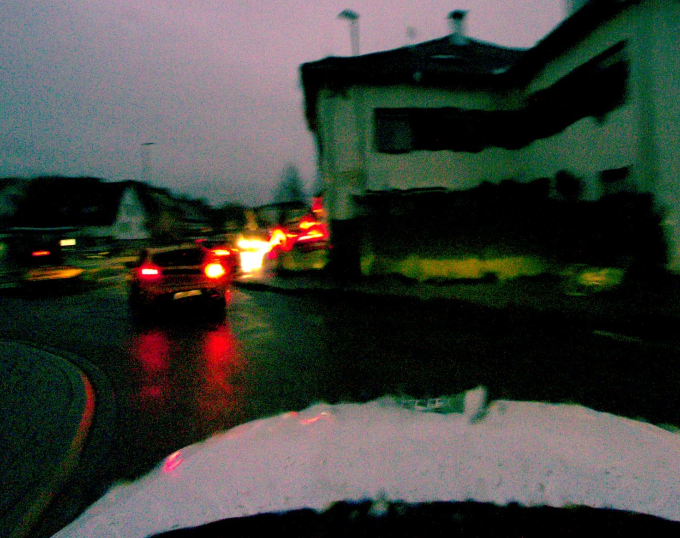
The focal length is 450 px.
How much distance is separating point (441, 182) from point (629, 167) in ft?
25.2

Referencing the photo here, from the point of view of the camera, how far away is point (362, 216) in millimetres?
14235

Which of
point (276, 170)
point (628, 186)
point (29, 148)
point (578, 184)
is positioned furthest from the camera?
point (276, 170)

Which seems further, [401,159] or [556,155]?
[401,159]

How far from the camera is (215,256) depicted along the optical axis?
1021cm

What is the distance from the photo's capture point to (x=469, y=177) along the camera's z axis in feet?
57.4

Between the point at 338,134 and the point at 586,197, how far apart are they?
931cm

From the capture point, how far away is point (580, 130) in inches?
497

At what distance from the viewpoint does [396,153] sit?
17.3 meters

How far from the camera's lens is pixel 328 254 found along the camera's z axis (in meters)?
17.3

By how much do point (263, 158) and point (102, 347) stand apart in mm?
29768

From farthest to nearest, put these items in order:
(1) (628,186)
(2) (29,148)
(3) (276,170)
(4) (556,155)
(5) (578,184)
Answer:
1. (3) (276,170)
2. (2) (29,148)
3. (4) (556,155)
4. (5) (578,184)
5. (1) (628,186)

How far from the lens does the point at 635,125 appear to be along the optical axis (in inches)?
401

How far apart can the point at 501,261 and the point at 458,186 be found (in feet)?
22.4

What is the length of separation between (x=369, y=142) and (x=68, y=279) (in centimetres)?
1169

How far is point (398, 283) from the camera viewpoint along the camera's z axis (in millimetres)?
12090

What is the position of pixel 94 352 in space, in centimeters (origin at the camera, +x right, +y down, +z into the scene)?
(-336, 112, 731)

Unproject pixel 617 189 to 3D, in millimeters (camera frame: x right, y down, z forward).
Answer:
(7767, -2167, 11225)

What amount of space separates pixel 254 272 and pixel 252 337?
15.6 m

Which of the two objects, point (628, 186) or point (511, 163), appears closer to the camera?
point (628, 186)

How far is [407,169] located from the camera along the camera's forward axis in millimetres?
17335

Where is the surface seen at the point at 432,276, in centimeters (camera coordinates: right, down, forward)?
(265, 24, 1257)
